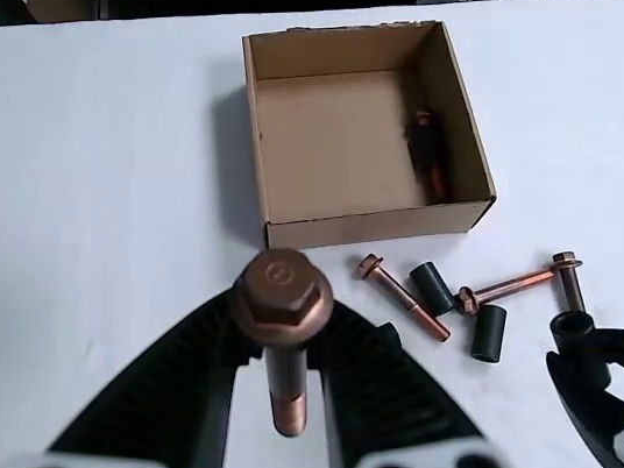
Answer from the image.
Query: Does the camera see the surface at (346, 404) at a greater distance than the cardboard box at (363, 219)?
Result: Nope.
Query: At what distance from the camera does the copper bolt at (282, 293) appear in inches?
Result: 4.1 inches.
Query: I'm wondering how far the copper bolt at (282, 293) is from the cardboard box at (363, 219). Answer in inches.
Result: 9.1 inches.
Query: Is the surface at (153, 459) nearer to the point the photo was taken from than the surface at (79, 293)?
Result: Yep.
